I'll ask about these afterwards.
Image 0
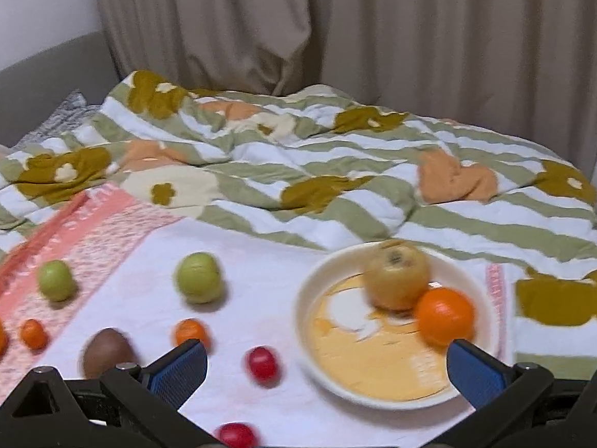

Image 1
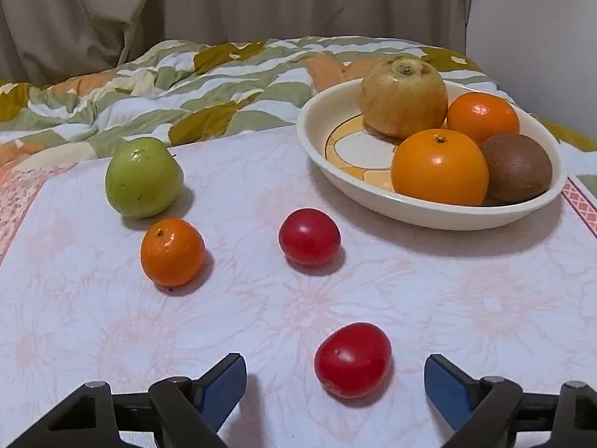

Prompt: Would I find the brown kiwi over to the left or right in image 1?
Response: Right

